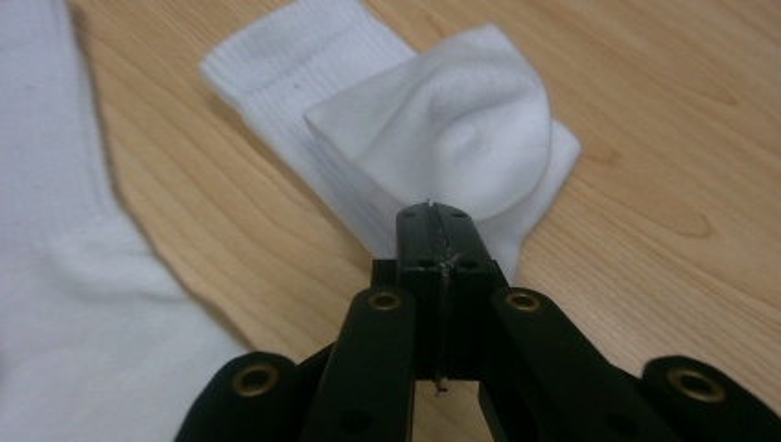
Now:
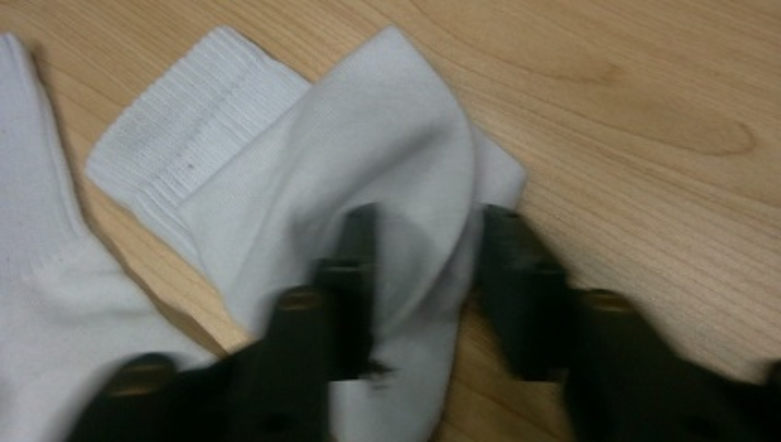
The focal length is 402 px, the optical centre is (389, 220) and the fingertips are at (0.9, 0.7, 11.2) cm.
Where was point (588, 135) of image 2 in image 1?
[594, 202]
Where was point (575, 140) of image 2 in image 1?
[584, 205]
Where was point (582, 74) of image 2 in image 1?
[592, 153]
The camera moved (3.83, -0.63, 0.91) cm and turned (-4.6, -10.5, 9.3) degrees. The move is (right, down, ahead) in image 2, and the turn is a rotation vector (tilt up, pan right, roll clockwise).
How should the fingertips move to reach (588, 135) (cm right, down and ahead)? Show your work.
Match in image 1: (594, 202)
Lens distortion: small
Corrected for the turn = (594, 202) rotated by (4.6, 10.5, -9.3) degrees = (691, 121)
Shift in x = 691 - 588 = 103 px
Pixels from centre = 691 - 389 = 302 px
Depth = (focal length · move right - pixels from centre · move ahead) / shift = (402 · 3.83 - 302 · 0.91) / 103 = (1539.66 - 274.82) / 103 = 1264.84 / 103 = 12.3 cm
Right of the camera = (x - centre x) · depth / focal length = (588 - 389) · 12.3 / 402 = 6.1 cm
Down from the camera = (y - centre y) · depth / focal length = (135 - 220) · 12.3 / 402 = -2.6 cm
From the fingertips = (right, down, depth) - fingertips = (6.1, -2.6, 12.3) - (0.9, 0.7, 11.2) = (5.2, -3.3, 1.1) cm
Is that point where the fingertips would close? no
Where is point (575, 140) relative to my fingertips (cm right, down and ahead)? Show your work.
Match in image 1: (584, 205)
Lens distortion: small
Corrected for the turn = (584, 205) rotated by (4.6, 10.5, -9.3) degrees = (679, 127)
Shift in x = 679 - 575 = 104 px
Pixels from centre = 679 - 389 = 290 px
Depth = (focal length · move right - pixels from centre · move ahead) / shift = (402 · 3.83 - 290 · 0.91) / 104 = (1539.66 - 263.9) / 104 = 1275.76 / 104 = 12.3 cm
Right of the camera = (x - centre x) · depth / focal length = (575 - 389) · 12.3 / 402 = 5.7 cm
Down from the camera = (y - centre y) · depth / focal length = (140 - 220) · 12.3 / 402 = -2.4 cm
From the fingertips = (right, down, depth) - fingertips = (5.7, -2.4, 12.3) - (0.9, 0.7, 11.2) = (4.8, -3.1, 1.1) cm
Is that point where the fingertips would close? no
